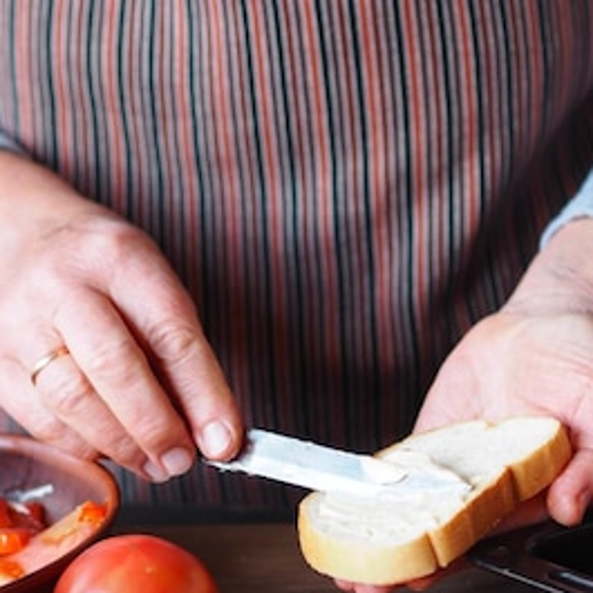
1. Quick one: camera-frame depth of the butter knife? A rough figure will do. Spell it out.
One thousand one hundred eighty-one millimetres
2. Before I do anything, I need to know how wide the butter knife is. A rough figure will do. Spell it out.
Eighteen millimetres
